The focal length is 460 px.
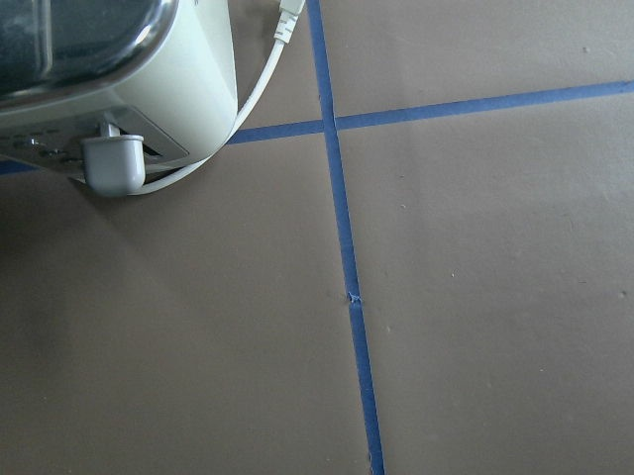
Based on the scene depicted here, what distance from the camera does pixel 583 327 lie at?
348mm

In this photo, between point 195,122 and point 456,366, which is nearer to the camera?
point 195,122

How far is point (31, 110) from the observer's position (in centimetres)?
17.6

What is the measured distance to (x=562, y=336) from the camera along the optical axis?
0.35m

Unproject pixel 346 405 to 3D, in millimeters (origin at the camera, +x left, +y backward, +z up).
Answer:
(-21, -342, -123)

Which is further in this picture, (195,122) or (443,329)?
(443,329)

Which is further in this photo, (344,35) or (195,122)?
(344,35)

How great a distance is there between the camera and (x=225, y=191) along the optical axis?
345 millimetres

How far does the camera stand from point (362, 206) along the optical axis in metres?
0.35

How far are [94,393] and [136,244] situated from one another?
0.11 meters

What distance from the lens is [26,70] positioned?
0.17 m

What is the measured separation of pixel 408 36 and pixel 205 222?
0.21 meters

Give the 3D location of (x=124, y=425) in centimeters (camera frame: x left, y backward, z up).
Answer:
(14.2, -33.8, -13.6)

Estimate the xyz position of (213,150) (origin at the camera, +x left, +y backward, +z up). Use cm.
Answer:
(7.1, -31.4, 6.1)

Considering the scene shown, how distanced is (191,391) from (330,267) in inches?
5.40

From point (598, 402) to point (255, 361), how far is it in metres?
0.26

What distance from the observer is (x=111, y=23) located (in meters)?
0.17

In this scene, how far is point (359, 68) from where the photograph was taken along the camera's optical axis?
350mm

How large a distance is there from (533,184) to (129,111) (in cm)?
28.9

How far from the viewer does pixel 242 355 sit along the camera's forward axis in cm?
34.2

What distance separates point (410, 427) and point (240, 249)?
18.4 centimetres
